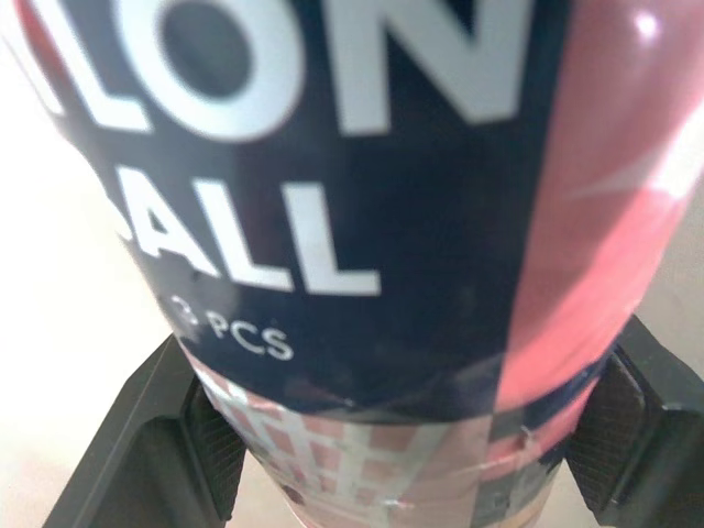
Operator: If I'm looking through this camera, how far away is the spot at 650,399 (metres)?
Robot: around 0.057 metres
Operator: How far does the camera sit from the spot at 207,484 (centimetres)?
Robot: around 6.5 centimetres
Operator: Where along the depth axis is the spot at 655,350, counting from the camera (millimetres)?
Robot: around 63 millimetres
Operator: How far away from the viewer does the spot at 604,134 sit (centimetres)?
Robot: around 3.9 centimetres
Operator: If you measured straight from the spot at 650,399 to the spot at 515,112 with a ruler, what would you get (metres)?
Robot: around 0.045 metres
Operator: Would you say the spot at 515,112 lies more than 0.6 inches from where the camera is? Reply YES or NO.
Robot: YES
